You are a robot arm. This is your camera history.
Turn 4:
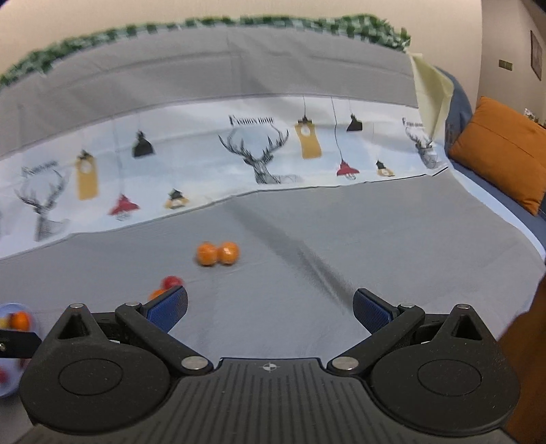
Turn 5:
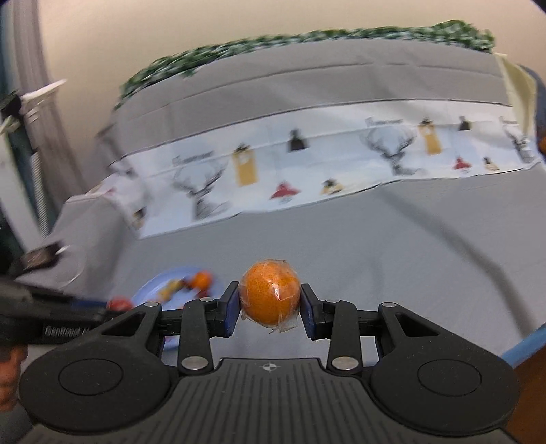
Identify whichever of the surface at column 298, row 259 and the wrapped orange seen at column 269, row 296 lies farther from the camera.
The surface at column 298, row 259.
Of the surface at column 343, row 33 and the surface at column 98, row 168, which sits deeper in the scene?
The surface at column 98, row 168.
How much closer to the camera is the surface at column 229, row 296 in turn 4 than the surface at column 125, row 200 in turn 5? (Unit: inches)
11.5 inches.
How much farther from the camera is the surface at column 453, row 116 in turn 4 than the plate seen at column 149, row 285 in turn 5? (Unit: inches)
15.6 inches.
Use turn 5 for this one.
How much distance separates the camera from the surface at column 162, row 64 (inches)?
27.7 inches.
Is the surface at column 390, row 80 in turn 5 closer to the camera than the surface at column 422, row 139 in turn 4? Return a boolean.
True
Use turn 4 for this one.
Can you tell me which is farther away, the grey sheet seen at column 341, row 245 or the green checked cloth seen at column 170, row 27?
The green checked cloth.
